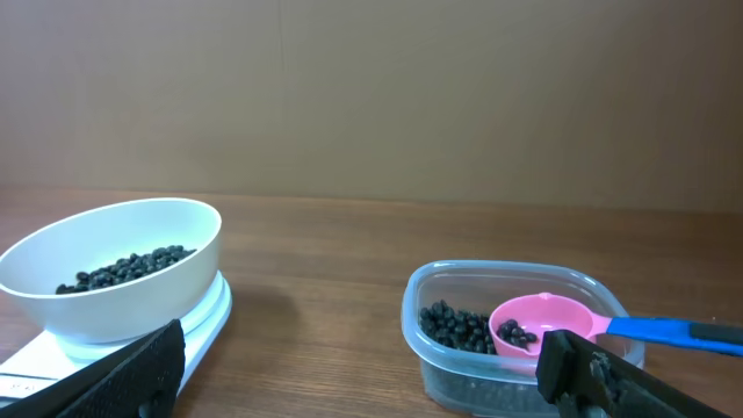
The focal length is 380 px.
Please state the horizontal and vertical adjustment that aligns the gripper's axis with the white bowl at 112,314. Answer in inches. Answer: left by 7.2 inches, down by 4.2 inches
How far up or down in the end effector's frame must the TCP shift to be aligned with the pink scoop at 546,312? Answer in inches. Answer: down by 5.3 inches
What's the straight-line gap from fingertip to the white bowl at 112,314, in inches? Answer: 9.9 inches
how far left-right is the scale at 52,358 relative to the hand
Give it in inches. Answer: left by 10.1 inches
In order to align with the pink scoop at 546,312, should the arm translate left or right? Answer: right
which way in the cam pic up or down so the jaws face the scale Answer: down
